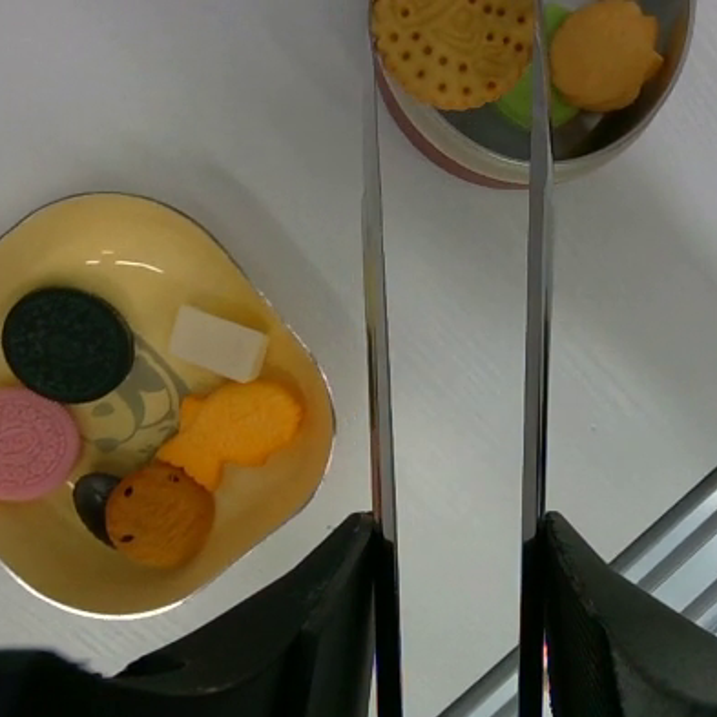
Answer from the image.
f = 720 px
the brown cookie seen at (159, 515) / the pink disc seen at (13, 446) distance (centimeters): 6
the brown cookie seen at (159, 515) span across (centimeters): 4
